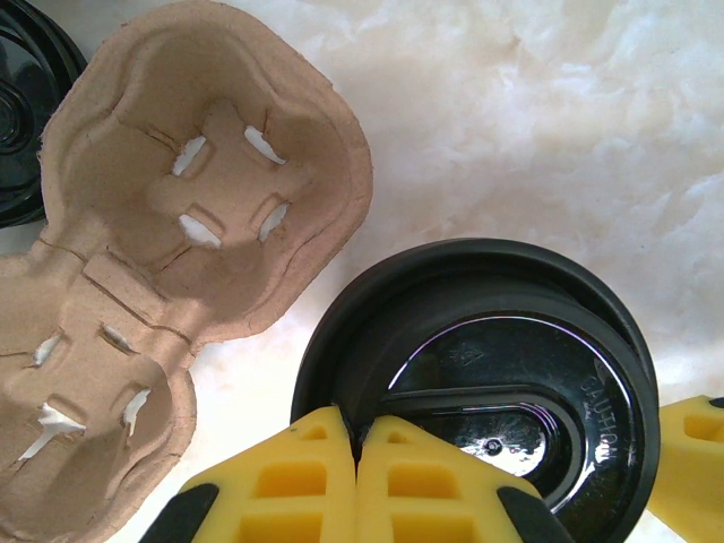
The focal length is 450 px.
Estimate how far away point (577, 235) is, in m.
0.214
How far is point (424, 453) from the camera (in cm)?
7.4
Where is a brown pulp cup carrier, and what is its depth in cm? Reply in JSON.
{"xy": [160, 259], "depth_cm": 18.4}
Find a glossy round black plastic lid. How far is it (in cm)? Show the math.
Pixel: (489, 342)
Opposite edges: (338, 300), (658, 436)
Size in pixels = √((658 - 338)² + (436 - 300)²) = 348 px
True size ≈ 7.5 cm
Depth = focal length × true size / size in pixels = 450 × 7.5 / 348 = 9.7 cm
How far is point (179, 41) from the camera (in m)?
0.156
